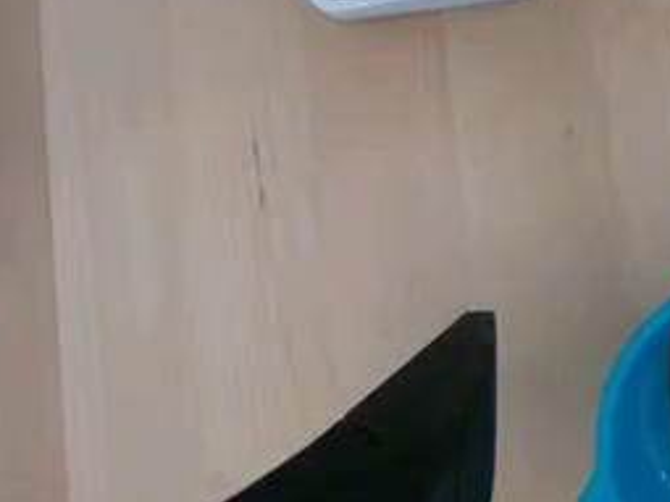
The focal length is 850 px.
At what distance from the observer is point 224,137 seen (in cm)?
29.4

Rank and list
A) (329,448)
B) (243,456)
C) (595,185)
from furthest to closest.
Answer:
(243,456)
(595,185)
(329,448)

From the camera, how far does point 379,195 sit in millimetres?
277

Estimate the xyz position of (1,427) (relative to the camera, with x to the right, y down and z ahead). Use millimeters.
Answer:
(-108, 58, 313)

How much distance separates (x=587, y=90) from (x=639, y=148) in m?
0.025

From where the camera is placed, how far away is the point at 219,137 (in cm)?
29.5

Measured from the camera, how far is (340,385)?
0.279 metres

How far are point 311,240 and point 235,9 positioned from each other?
8.4cm

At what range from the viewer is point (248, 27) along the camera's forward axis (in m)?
0.294

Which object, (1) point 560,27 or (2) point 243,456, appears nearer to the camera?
(1) point 560,27

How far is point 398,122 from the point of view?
0.277m

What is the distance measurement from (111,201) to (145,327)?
0.044 metres

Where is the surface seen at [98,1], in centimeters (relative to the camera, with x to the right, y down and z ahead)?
(-8.0, -8.7, 31.1)

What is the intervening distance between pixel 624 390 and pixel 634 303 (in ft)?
0.164

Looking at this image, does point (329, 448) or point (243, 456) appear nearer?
point (329, 448)

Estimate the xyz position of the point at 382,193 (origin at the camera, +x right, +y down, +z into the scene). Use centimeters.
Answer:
(1.6, -1.9, 27.7)

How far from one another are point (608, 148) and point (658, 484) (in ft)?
0.334

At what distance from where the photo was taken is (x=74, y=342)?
1.005 feet

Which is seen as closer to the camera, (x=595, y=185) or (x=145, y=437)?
(x=595, y=185)

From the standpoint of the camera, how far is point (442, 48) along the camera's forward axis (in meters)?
0.273

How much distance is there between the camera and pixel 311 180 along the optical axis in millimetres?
285

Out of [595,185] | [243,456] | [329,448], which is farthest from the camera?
[243,456]

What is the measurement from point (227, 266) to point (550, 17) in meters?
0.133
